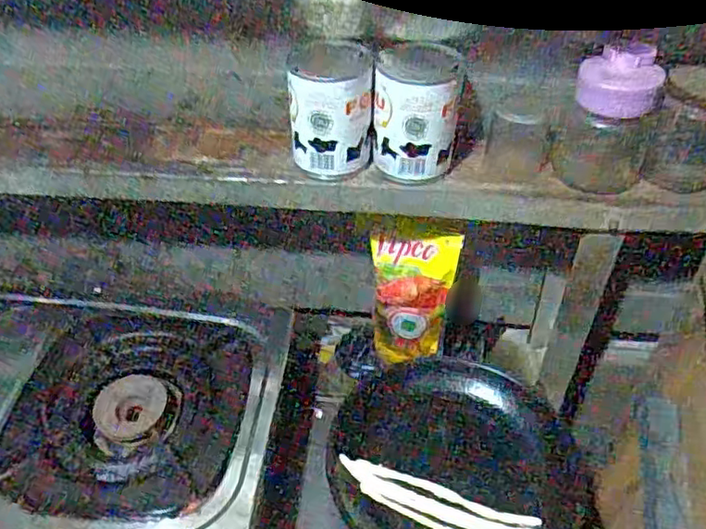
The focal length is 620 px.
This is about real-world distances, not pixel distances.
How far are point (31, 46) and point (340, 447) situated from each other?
50.5 centimetres

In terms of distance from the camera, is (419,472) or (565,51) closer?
(565,51)

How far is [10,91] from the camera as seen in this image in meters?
0.618

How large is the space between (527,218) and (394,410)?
25.5 centimetres

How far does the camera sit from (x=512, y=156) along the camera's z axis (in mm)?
570

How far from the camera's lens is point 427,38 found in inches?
21.28

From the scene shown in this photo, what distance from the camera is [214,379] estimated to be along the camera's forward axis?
615mm

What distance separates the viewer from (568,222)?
0.573 metres

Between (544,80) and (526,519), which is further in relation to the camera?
(526,519)

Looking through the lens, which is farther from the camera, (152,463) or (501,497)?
(501,497)

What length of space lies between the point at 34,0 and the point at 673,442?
72.9 cm

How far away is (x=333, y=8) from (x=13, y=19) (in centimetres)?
30.8

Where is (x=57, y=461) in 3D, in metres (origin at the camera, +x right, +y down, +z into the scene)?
(-0.263, 0.175, 0.542)

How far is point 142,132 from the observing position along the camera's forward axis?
622 mm

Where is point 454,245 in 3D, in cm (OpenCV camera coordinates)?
(10.2, -1.9, 62.7)

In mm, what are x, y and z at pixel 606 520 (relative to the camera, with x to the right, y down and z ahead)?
(239, 242, 595)

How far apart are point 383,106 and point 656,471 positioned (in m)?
0.430

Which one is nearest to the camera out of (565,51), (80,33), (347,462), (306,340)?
(565,51)

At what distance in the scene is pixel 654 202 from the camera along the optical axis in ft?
1.809

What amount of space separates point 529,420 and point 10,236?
0.617 m

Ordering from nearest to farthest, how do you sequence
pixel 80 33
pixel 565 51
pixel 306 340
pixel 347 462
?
pixel 565 51 < pixel 80 33 < pixel 347 462 < pixel 306 340

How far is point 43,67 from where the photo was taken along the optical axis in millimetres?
601

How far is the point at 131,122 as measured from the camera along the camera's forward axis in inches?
24.44
